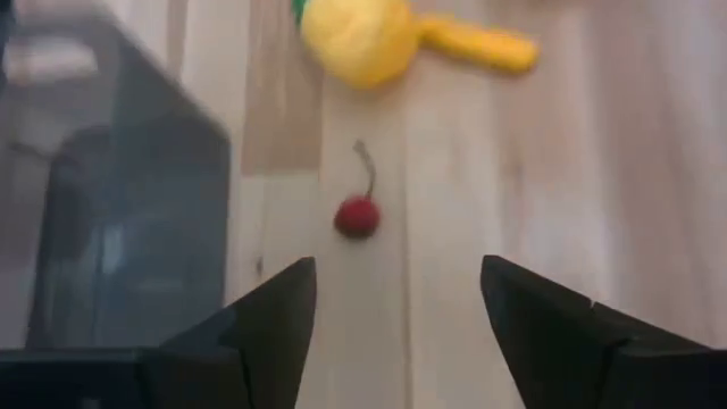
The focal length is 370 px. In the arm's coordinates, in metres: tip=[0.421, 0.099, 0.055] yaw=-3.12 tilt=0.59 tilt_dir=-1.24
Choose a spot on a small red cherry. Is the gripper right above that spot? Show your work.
Small red cherry: at (358, 216)
Spot straight below the gripper: (415, 273)
Gap right in the image ≈ -0.025 m
Gap up in the image ≈ 0.027 m
Image right, in the arm's axes = (cos(yaw), sin(yaw)) = (cos(-3.12), sin(-3.12)) = (-1.000, -0.022)
Image up, in the arm's axes = (-sin(yaw), cos(yaw)) = (0.022, -1.000)
Move = gap right × image right + gap up × image up = -0.025 × (-1.000, -0.022) + 0.027 × (0.022, -1.000) = (0.026, -0.026) m
Target = tip + move = (0.421, 0.099) + (0.026, -0.026) = (0.447, 0.073) m
Distance to move = √(0.026² + (-0.026)²) = 0.037 m
Lined up (within 0.02 m)? 0.037 ≥ 0.02, so no
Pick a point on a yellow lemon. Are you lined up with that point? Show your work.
Yellow lemon: at (361, 40)
Spot straight below the gripper: (415, 273)
Gap right in the image ≈ -0.016 m
Gap up in the image ≈ 0.093 m
Image right, in the arm's axes = (cos(yaw), sin(yaw)) = (cos(-3.12), sin(-3.12)) = (-1.000, -0.022)
Image up, in the arm's axes = (-sin(yaw), cos(yaw)) = (0.022, -1.000)
Move = gap right × image right + gap up × image up = -0.016 × (-1.000, -0.022) + 0.093 × (0.022, -1.000) = (0.018, -0.093) m
Target = tip + move = (0.421, 0.099) + (0.018, -0.093) = (0.439, 0.006) m
Distance to move = √(0.018² + (-0.093)²) = 0.095 m
Lined up (within 0.02 m)? 0.095 ≥ 0.02, so no
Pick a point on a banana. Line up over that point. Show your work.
Banana: at (477, 44)
Spot straight below the gripper: (415, 273)
Gap right in the image ≈ 0.033 m
Gap up in the image ≈ 0.108 m
Image right, in the arm's axes = (cos(yaw), sin(yaw)) = (cos(-3.12), sin(-3.12)) = (-1.000, -0.022)
Image up, in the arm's axes = (-sin(yaw), cos(yaw)) = (0.022, -1.000)
Move = gap right × image right + gap up × image up = 0.033 × (-1.000, -0.022) + 0.108 × (0.022, -1.000) = (-0.031, -0.109) m
Target = tip + move = (0.421, 0.099) + (-0.031, -0.109) = (0.390, -0.010) m
Distance to move = √((-0.031)² + (-0.109)²) = 0.113 m
Lined up before the move (within 0.02 m)? 0.113 ≥ 0.02, so no
